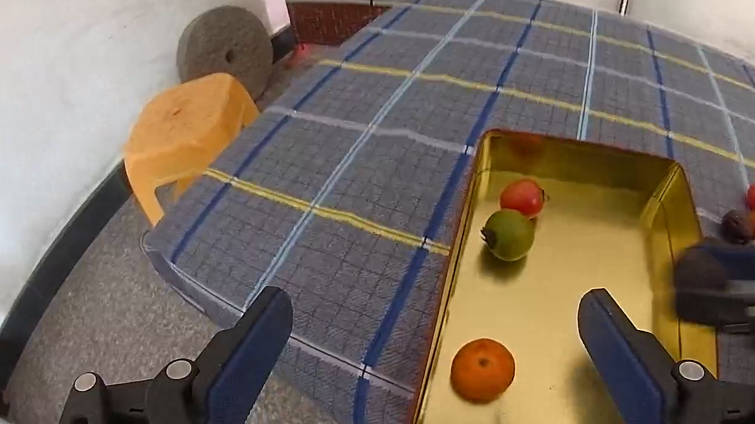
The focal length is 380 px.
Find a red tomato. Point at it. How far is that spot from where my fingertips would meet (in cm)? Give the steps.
Where the fingertips would meet: pixel (432, 282), depth: about 13.1 cm
Red tomato: pixel (525, 197), depth: about 28.5 cm
Ahead = object depth - fingertip depth = 28.5 - 13.1 = 15.4 cm
Right of the fingertips: about 7.1 cm
Down from the fingertips: about -2.5 cm
Total distance = sqrt(ahead^2 + right^2 + down^2) = sqrt(15.4^2 + 7.1^2 + (-2.5)^2) = 17.1 cm
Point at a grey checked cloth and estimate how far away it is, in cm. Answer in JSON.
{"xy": [335, 202], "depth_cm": 32.4}
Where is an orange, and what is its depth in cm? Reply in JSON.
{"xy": [484, 370], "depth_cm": 19.8}
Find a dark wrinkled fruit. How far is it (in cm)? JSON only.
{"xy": [735, 227], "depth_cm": 26.2}
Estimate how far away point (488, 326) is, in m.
0.245
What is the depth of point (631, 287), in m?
0.256
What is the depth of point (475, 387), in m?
0.196
